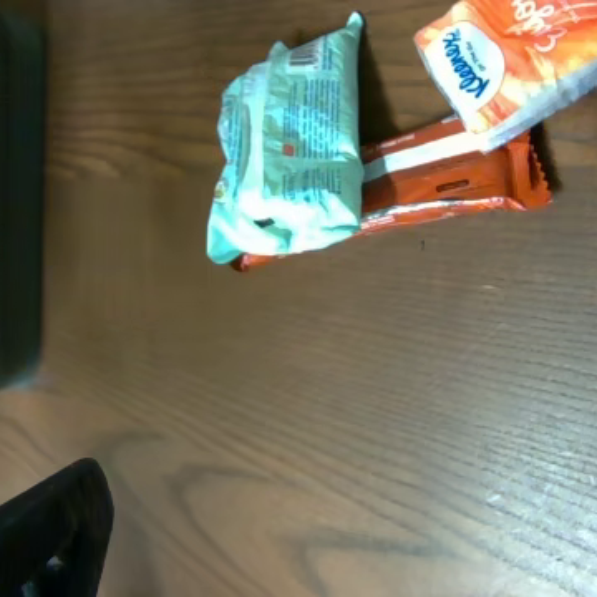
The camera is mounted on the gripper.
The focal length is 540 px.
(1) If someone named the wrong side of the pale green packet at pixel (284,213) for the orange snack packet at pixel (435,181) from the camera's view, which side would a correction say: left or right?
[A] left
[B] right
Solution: [B] right
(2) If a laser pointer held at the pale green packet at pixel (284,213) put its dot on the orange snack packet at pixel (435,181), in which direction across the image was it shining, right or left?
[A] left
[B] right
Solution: [B] right
